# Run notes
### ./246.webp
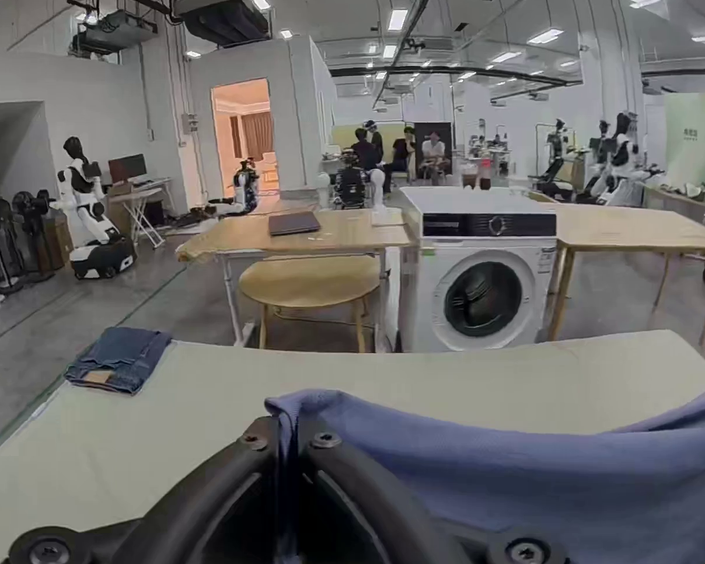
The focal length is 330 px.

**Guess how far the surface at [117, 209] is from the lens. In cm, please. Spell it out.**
three hundred fifty centimetres

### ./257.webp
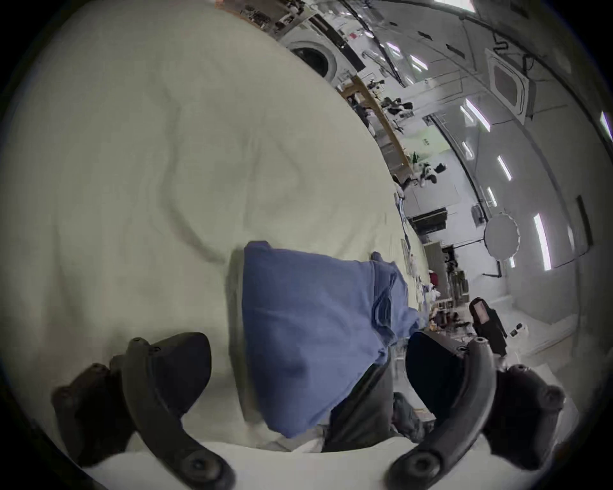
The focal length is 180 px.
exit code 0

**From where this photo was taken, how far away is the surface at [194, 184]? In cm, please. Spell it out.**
eleven centimetres

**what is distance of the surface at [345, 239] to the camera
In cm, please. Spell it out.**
twenty-six centimetres

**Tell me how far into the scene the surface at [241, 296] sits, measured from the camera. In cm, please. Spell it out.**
twelve centimetres

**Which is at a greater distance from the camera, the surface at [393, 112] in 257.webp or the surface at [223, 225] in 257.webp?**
the surface at [393, 112] in 257.webp

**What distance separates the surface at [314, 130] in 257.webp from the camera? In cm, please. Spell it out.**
thirty centimetres

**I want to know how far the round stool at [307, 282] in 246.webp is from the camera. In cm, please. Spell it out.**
one hundred sixty-four centimetres

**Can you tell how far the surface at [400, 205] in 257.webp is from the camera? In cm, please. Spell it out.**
eighty-eight centimetres

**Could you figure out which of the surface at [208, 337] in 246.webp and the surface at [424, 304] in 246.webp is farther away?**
the surface at [208, 337] in 246.webp

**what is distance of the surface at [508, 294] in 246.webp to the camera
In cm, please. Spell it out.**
one hundred thirty-three centimetres

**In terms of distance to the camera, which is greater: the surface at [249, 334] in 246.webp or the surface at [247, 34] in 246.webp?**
the surface at [247, 34] in 246.webp

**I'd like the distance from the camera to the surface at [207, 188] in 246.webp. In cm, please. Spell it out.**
five hundred seventy-two centimetres

